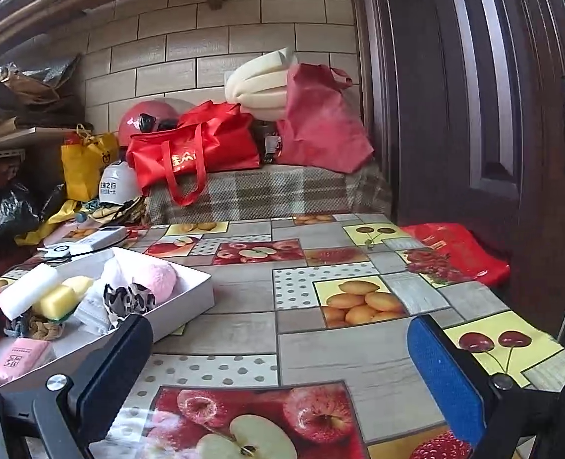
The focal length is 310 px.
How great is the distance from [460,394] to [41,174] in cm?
151.6

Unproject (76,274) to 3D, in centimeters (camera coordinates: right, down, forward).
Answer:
(-34.4, 7.5, 42.3)

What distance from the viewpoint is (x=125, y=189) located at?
965 millimetres

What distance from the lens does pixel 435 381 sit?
8.2cm

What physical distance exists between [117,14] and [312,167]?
1.185 m

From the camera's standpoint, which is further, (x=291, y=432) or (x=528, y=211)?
(x=528, y=211)

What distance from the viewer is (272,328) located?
1.081 feet

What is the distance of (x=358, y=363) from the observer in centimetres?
25.9

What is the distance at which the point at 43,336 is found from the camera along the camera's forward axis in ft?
0.844

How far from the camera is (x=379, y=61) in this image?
33.45 inches

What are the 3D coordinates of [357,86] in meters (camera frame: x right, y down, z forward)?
(0.290, -0.552, 1.073)

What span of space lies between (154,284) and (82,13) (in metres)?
1.494

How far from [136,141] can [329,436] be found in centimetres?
95.5

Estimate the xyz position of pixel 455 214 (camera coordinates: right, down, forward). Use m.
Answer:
(0.528, -0.046, 0.831)

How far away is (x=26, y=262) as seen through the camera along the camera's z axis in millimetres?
506

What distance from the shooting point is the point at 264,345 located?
298 mm

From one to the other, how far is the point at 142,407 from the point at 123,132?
3.327 ft

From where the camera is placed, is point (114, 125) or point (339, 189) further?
point (114, 125)

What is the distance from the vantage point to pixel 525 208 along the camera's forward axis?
51.4cm

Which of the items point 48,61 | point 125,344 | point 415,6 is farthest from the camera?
point 48,61

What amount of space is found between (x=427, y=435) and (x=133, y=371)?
0.200 meters

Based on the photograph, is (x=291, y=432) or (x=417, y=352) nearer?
(x=417, y=352)

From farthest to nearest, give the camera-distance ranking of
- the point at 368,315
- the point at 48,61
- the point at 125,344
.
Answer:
1. the point at 48,61
2. the point at 368,315
3. the point at 125,344
